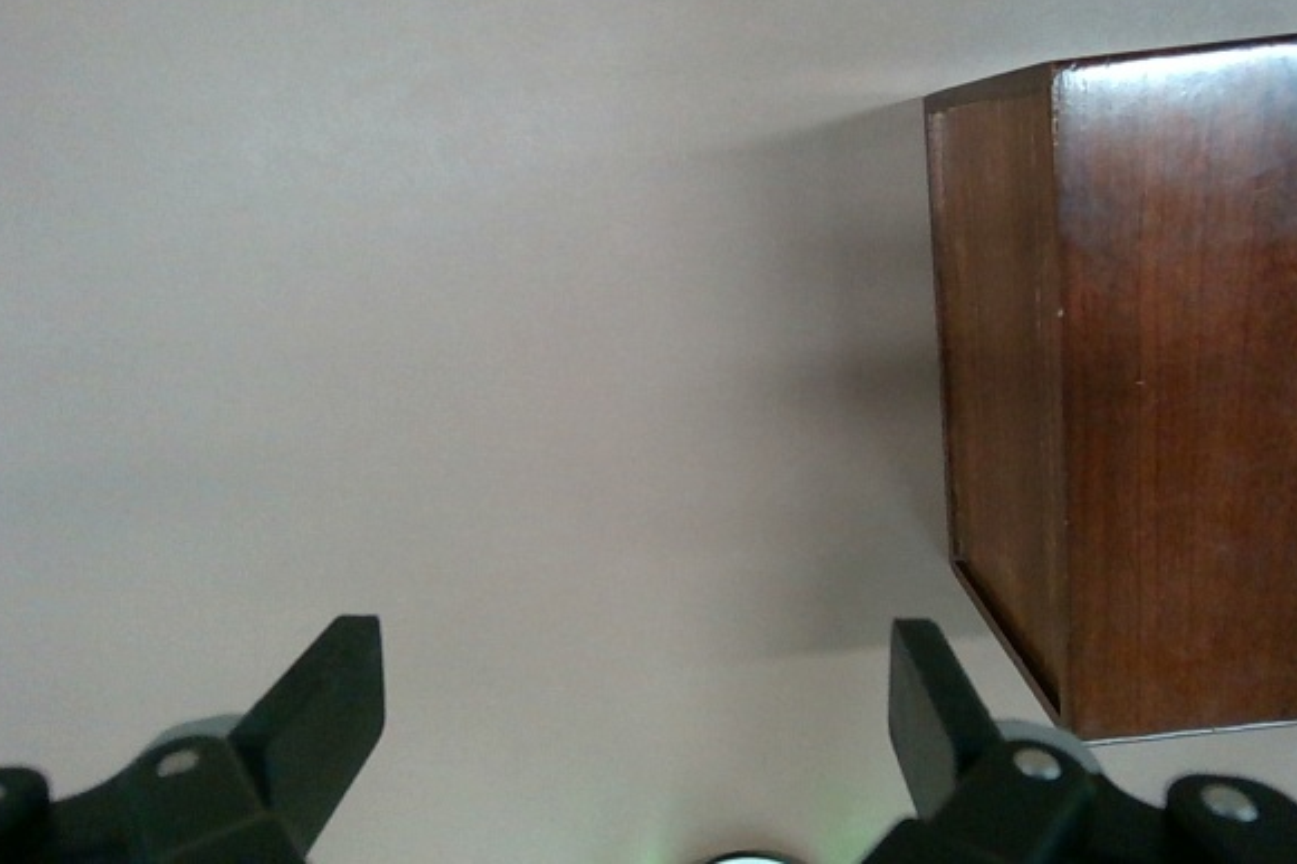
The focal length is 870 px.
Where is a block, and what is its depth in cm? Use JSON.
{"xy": [1166, 226], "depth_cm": 39.4}
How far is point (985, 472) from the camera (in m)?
0.555
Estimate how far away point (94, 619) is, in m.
0.662
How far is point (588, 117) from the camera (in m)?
0.592
